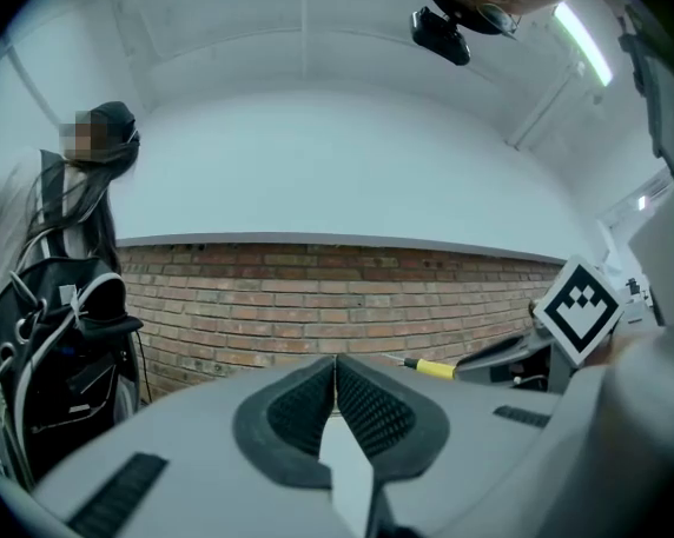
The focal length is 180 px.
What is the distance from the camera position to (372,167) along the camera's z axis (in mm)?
757

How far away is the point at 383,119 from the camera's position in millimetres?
932

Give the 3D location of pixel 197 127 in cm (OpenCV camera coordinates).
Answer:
(-90.8, -93.3, 79.5)

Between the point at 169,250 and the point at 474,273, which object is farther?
the point at 474,273

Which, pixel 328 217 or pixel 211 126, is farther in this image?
pixel 211 126

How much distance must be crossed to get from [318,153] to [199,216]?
59.6cm

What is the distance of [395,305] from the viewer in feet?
2.340

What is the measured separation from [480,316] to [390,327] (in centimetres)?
50.1

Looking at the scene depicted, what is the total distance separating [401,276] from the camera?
757 millimetres

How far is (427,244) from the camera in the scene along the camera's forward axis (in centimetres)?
70.7

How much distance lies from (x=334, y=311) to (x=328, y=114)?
3.709 feet

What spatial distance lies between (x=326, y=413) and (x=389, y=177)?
2.848 feet

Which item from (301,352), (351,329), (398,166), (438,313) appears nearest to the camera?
(301,352)

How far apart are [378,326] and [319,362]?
630 millimetres

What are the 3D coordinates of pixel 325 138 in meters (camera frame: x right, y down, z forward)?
(-0.056, -0.677, 0.800)

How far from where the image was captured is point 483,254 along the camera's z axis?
2.797ft

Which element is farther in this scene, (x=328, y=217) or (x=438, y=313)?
(x=438, y=313)

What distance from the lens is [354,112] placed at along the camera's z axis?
0.927m

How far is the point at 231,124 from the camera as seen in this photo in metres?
0.809

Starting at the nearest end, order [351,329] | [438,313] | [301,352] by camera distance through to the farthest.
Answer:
1. [301,352]
2. [351,329]
3. [438,313]

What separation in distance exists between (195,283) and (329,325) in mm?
612

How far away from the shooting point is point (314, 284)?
708 mm

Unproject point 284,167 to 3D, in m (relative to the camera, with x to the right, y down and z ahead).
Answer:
(-0.230, -0.449, 0.708)
